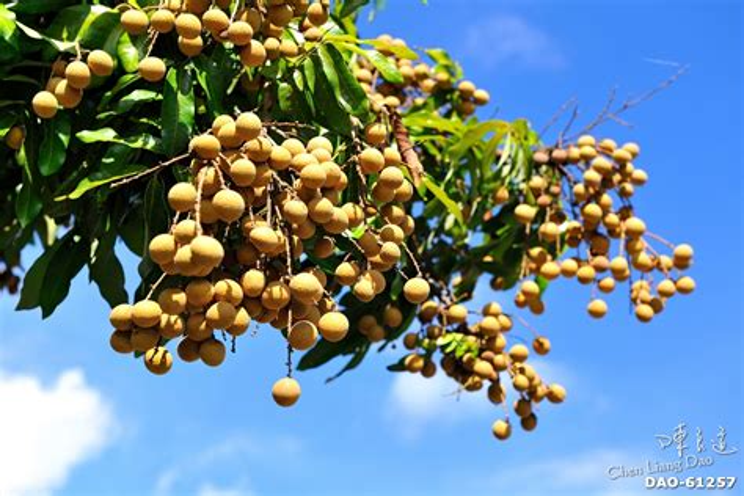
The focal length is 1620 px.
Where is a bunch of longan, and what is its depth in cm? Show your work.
Position in the image: (269, 242)
Edge pixels: (112, 342), (401, 164)
Span in pixels = √((401 − 112)² + (342 − 164)²) = 339 px
Physical span ≈ 26.7 cm
Distance from the camera = focal length × physical span / span in pixels = 1620 × 26.7 / 339 = 127.6 cm
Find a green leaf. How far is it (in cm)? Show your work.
Position in the image: (178, 110)
Edge pixels: (173, 156), (181, 68)
Span in pixels = √((181 − 173)² + (156 − 68)²) = 88 px
Physical span ≈ 7.6 cm
Distance from the camera = focal length × physical span / span in pixels = 1620 × 7.6 / 88 = 139.9 cm
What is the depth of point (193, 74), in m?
1.438
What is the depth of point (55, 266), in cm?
159.2
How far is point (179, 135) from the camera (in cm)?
138.7
